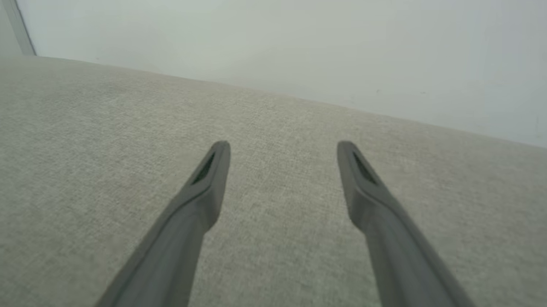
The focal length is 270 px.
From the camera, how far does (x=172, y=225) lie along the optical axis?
75 mm

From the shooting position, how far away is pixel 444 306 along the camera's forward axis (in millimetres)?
53

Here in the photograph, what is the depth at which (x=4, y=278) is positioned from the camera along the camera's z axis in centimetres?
11.1

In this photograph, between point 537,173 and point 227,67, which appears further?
point 227,67

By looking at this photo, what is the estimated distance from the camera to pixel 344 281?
0.115 meters

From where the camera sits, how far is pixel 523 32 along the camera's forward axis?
32.7cm

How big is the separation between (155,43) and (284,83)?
1.017ft

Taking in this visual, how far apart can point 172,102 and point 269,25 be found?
274mm

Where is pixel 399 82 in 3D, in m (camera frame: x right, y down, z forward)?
(0.205, -0.116, 0.420)

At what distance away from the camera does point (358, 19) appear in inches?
15.70

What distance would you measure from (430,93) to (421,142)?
240mm

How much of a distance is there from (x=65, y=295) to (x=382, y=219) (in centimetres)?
12.3

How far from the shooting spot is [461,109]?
15.87 inches

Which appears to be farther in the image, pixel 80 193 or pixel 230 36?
pixel 230 36

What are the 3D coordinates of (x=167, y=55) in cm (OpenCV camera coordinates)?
(-23.3, -21.6, 57.5)

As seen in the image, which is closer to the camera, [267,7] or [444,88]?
[444,88]

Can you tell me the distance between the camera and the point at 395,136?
22.9 cm

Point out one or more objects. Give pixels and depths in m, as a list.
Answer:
- pale wall (314, 11): 0.417 m
